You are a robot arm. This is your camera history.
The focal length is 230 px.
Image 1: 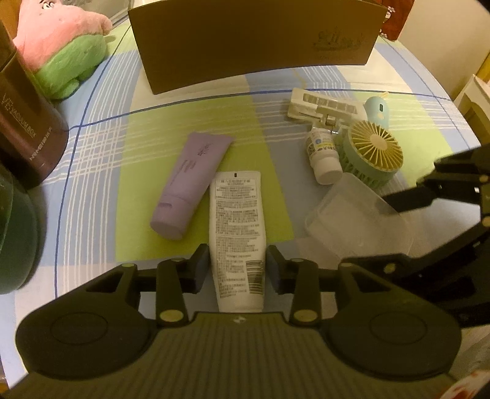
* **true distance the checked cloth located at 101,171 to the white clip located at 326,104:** 24.4 cm
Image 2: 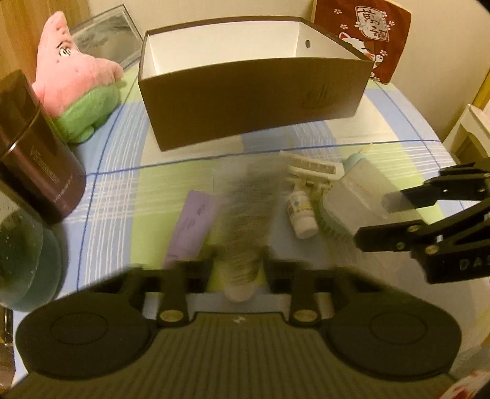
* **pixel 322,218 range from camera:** 25.5 cm
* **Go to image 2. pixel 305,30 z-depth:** 39.8 cm
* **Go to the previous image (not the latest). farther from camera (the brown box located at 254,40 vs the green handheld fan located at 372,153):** the brown box
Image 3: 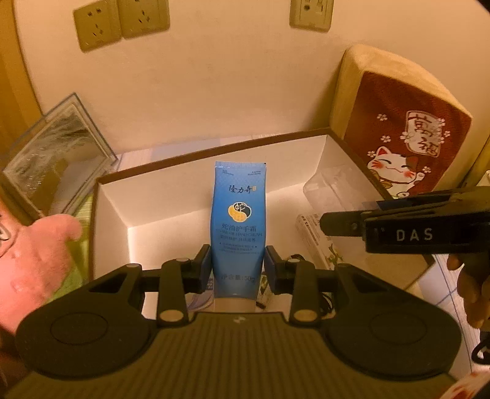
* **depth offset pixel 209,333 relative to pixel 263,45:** -30.1 cm
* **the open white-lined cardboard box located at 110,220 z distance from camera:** 27.0 cm
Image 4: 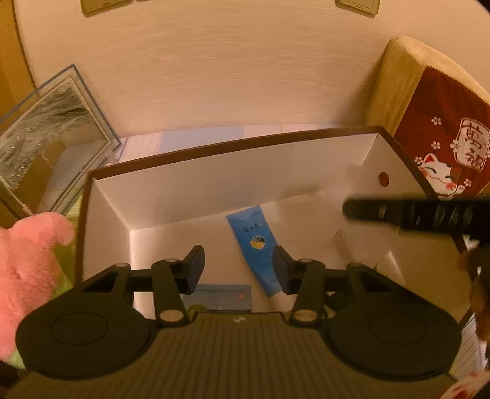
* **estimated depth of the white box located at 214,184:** 24.4 cm
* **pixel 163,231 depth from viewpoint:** 27.6 cm
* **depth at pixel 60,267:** 19.5 cm
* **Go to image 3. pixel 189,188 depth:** 31.6 cm
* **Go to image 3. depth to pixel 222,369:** 4.1 cm
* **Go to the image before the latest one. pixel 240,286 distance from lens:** 14.0 cm
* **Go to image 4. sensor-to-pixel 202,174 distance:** 22.7 cm
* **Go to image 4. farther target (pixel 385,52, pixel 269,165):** pixel 385,52
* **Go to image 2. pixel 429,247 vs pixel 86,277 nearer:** pixel 429,247
